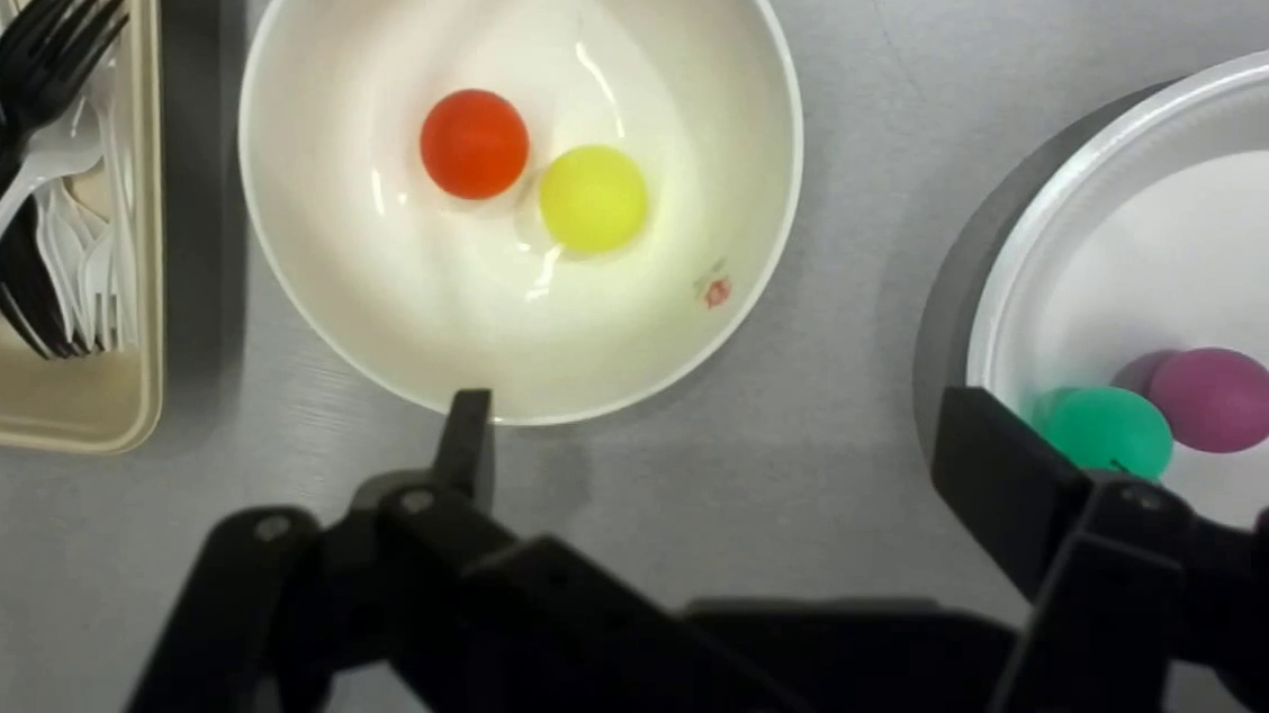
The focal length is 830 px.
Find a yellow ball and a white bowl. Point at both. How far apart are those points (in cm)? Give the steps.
Yellow ball: at (593, 198), depth ≈ 29.3 cm
White bowl: at (335, 186), depth ≈ 30.6 cm
Difference in the image plane ≈ 9.5 cm
Depth difference = 30.6 - 29.3 = 1.3 cm
Distance = √(difference in the image plane² + depth difference²) = √(9.5² + 1.3²) = 9.6 cm
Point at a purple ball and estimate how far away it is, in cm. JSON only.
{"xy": [1213, 399], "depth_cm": 30.3}
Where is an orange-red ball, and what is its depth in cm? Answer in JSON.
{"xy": [473, 144], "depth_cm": 29.0}
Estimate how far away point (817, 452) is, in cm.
35.1
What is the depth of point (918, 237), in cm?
32.7
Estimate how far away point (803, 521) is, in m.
0.358
